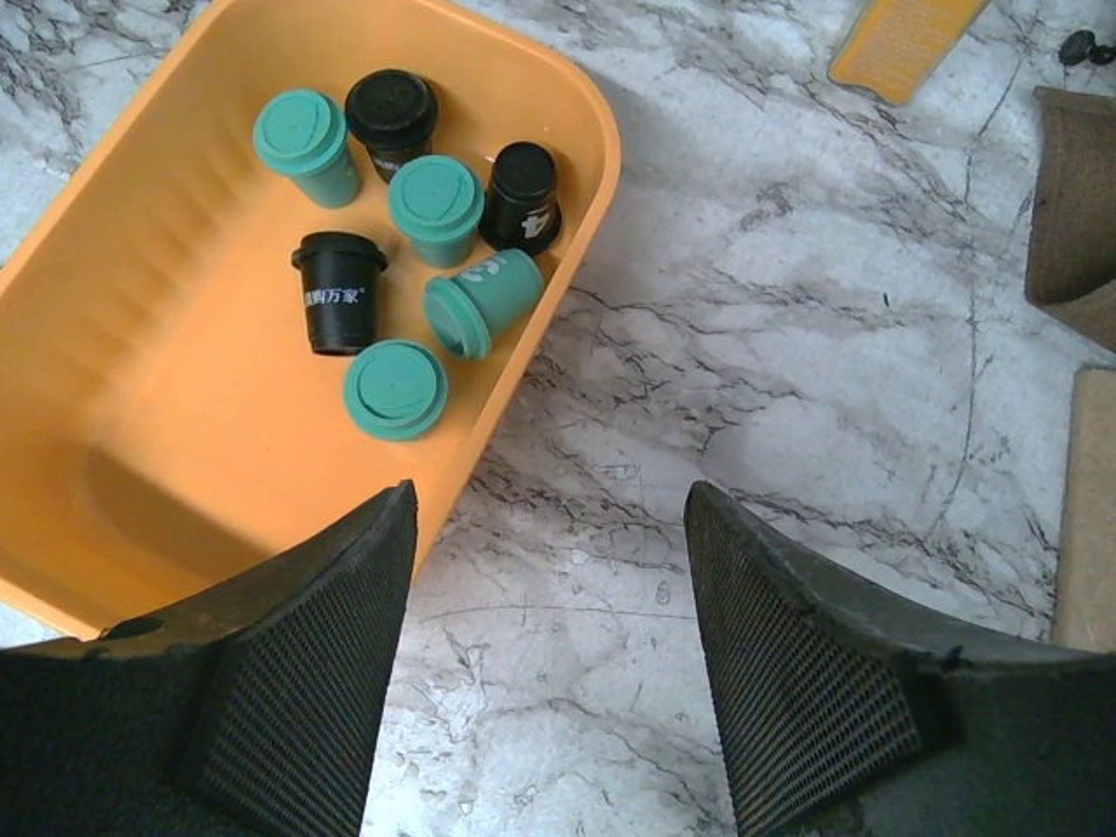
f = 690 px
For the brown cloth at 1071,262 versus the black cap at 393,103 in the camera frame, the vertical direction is down.
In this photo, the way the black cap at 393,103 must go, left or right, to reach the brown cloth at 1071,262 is right.
